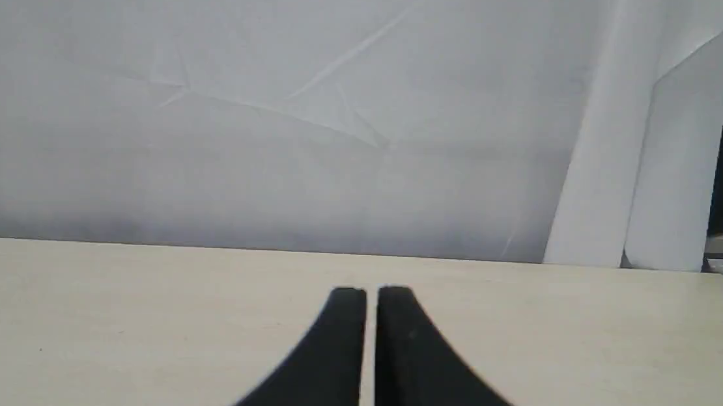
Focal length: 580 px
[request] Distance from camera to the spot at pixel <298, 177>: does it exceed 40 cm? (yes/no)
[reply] Yes.
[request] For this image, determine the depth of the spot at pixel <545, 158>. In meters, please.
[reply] It's roughly 0.695 m from the lens.
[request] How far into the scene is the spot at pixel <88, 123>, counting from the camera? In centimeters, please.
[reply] Looks like 67.3 cm.
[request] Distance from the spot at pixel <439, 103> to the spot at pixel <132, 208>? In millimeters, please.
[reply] About 389 mm.
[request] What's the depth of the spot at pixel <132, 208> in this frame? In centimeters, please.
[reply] The depth is 70.9 cm.
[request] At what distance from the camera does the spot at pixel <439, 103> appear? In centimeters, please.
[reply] I'd estimate 67.2 cm.
